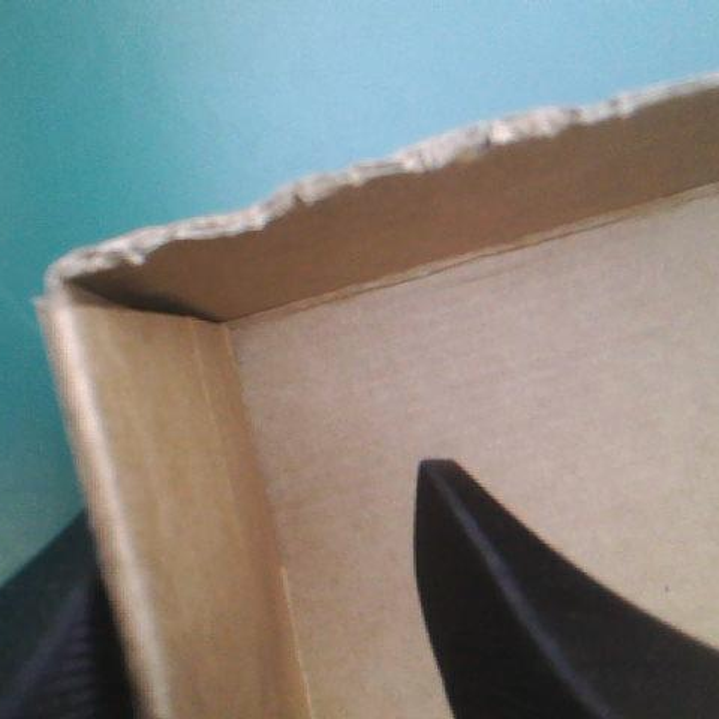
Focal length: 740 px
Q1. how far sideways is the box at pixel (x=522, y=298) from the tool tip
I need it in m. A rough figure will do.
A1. Right by 0.06 metres.

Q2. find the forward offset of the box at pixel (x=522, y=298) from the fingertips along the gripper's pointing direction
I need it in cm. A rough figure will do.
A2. About 6 centimetres.

